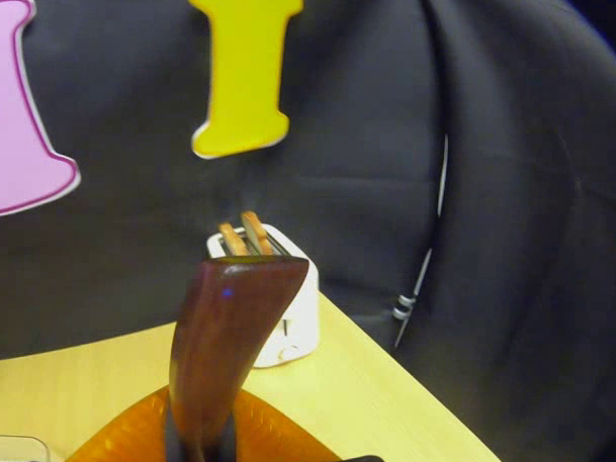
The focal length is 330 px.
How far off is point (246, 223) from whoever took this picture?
About 48.8 centimeters
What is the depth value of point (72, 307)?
About 40.4 centimeters
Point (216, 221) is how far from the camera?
About 49.8 centimeters
